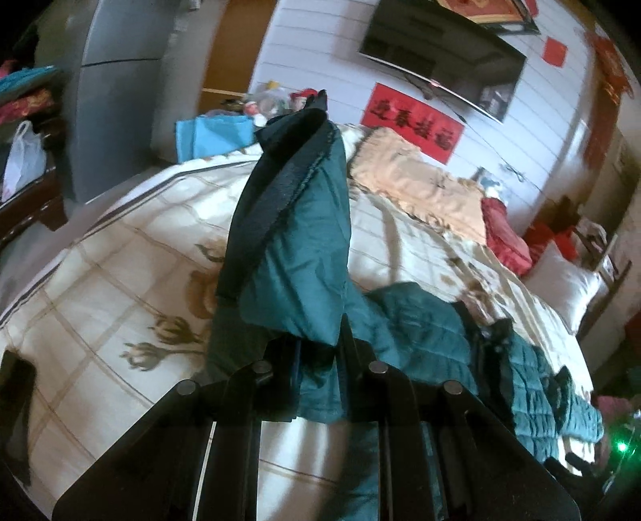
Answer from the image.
**Question:** Estimate the distance between the camera and point 354,142.
A. 936 mm B. 1348 mm
**Answer:** A

**Question:** Can you tell how far point 203,151 is from the camera?
A. 1354 mm B. 762 mm
**Answer:** B

**Question:** Distance of point 375,100 from the lens?
A. 8283 mm B. 2016 mm C. 994 mm D. 4086 mm
**Answer:** C

**Question:** hey which is further back, point 144,208 or point 115,280
A. point 115,280 B. point 144,208
**Answer:** B

**Question:** In terms of distance to the camera, which is greater: point 388,441 or point 478,284?
A. point 478,284 B. point 388,441
**Answer:** A

